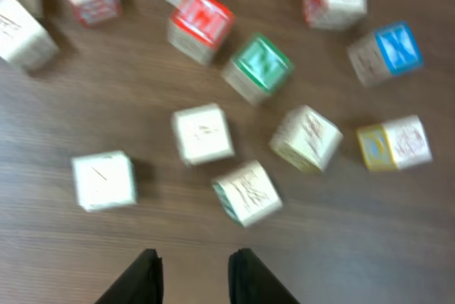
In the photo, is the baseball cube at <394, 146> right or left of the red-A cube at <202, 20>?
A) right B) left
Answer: A
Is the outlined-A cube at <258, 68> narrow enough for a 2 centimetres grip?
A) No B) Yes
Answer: A
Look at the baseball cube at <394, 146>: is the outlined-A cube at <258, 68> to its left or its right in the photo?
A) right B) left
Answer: B
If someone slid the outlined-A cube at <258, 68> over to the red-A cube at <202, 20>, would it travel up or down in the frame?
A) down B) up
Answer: B
